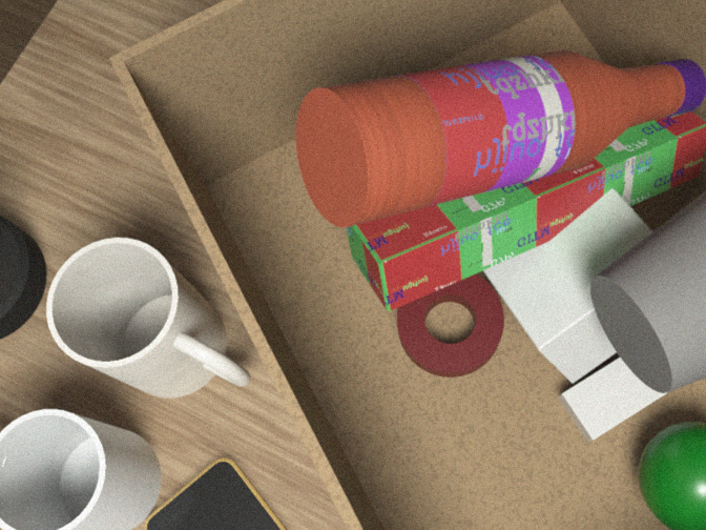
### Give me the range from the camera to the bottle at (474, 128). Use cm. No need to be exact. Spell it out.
thirty-six centimetres

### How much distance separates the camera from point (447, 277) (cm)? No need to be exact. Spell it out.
forty-six centimetres

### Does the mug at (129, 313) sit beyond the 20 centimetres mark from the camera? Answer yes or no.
yes

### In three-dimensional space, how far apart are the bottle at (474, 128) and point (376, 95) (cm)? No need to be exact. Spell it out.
five centimetres

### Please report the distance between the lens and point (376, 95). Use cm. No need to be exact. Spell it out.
thirty-five centimetres

